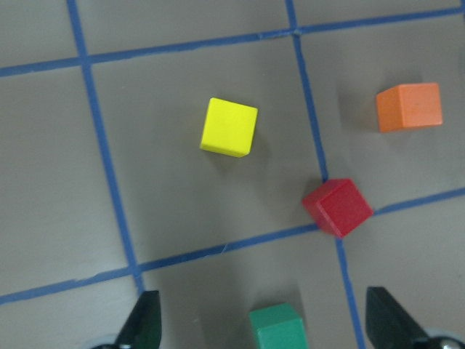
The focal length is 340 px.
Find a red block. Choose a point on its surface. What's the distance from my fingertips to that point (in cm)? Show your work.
Where the fingertips would meet: pixel (260, 296), depth: about 16.0 cm
Red block: pixel (338, 207), depth: about 35.9 cm
Forward = object depth - fingertip depth = 35.9 - 16.0 = 19.9 cm
Right of the fingertips: about 9.8 cm
Down from the fingertips: about -2.4 cm
Total distance = sqrt(forward^2 + right^2 + down^2) = sqrt(19.9^2 + 9.8^2 + (-2.4)^2) = 22.3 cm
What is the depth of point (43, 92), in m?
0.36
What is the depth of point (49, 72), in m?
0.36
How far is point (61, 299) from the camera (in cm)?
36.4
